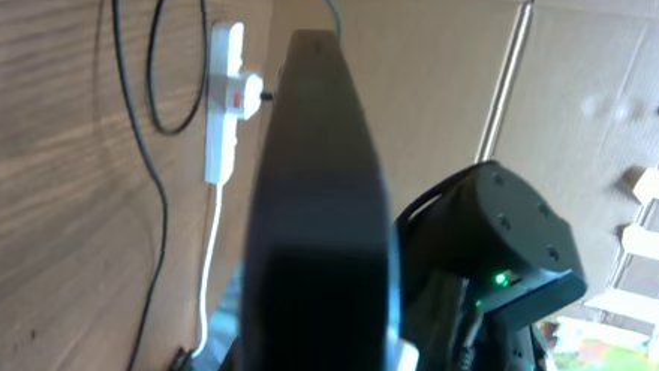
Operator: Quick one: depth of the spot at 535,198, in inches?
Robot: Estimated at 9.5in.
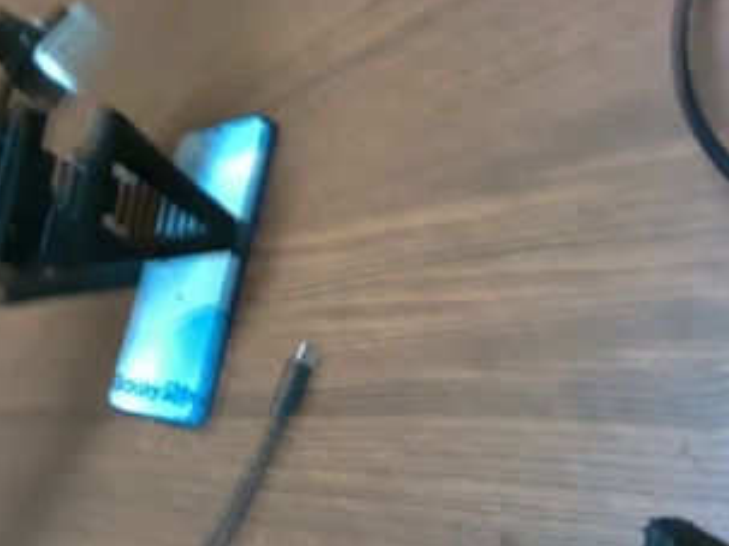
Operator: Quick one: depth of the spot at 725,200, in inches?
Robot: Estimated at 9.6in.
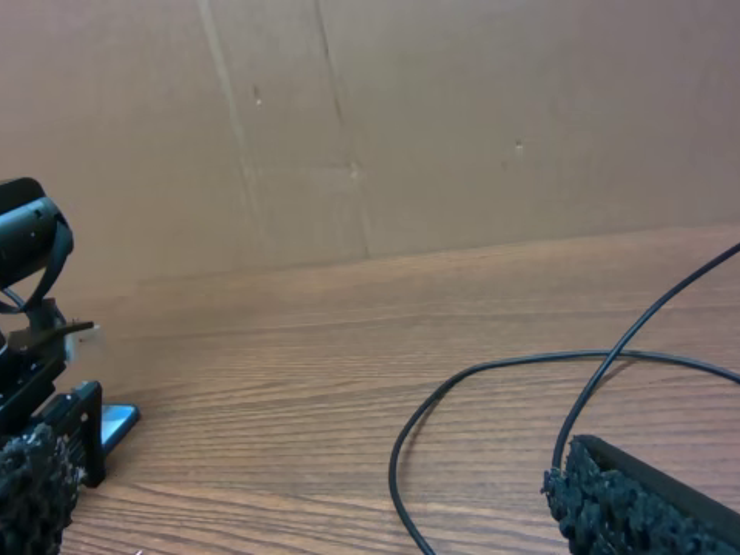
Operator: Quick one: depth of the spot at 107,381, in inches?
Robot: Estimated at 19.9in.
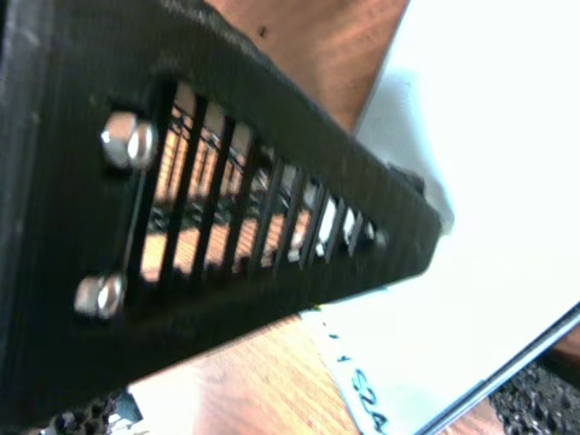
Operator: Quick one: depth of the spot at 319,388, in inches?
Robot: Estimated at 6.7in.
